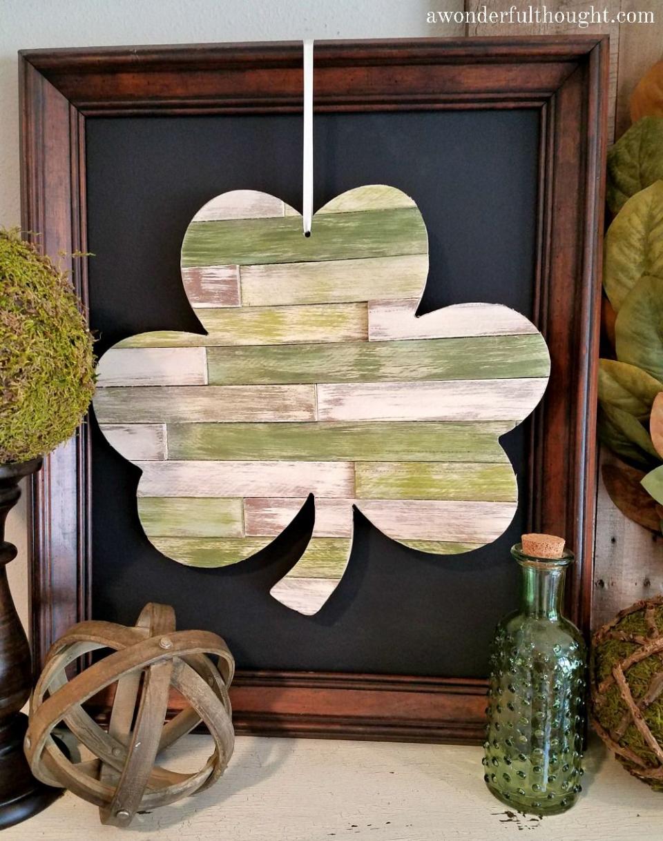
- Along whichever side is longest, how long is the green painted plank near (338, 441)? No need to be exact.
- That's around 0.27 m.
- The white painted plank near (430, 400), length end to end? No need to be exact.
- 0.17 m or so.
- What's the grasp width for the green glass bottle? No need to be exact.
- The green glass bottle: about 0.07 m.
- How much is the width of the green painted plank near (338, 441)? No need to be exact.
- 0.03 m
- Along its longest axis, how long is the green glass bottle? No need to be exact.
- 0.18 m, roughly.
